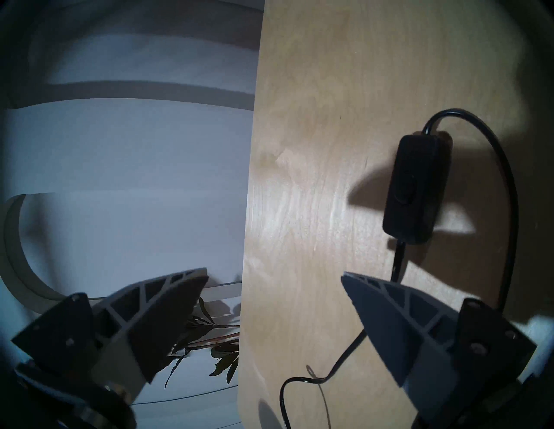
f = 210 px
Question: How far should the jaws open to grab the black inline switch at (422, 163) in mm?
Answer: 29 mm.

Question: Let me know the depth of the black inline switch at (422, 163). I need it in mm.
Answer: 99 mm.

